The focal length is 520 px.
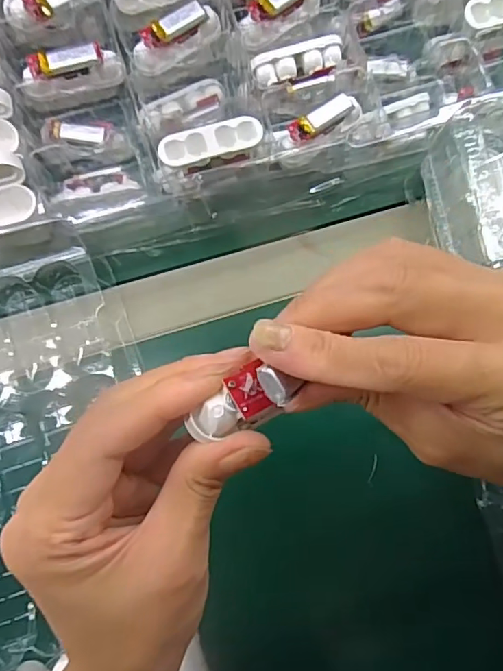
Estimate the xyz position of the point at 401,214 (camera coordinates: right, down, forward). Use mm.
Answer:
(106, -85, 361)

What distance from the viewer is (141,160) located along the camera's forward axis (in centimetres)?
36.5

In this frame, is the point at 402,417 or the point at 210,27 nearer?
the point at 402,417

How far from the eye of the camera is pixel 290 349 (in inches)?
6.04

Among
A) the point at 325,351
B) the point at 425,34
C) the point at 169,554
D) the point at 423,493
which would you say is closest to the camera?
the point at 325,351

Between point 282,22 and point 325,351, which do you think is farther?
point 282,22

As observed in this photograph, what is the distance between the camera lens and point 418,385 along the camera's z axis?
0.14 metres

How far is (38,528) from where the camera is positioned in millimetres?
168

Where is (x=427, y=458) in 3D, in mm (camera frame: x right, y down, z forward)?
(61, 43, 172)

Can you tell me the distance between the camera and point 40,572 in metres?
0.17

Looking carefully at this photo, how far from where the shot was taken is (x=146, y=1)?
36.2 cm

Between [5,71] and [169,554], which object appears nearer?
[169,554]

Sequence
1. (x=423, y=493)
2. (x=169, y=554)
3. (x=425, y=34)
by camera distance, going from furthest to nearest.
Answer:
(x=425, y=34), (x=423, y=493), (x=169, y=554)

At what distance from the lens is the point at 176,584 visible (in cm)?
17.4

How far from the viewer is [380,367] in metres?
0.14

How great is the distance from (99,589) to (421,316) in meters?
0.14

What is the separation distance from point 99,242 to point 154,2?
0.534ft

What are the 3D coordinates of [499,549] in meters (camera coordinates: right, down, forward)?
(0.163, 0.140, 0.318)

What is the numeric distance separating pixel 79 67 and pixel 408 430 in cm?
30.1

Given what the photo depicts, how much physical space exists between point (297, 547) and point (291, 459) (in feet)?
0.19

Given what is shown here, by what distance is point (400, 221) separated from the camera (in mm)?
359

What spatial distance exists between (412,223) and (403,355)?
0.780ft
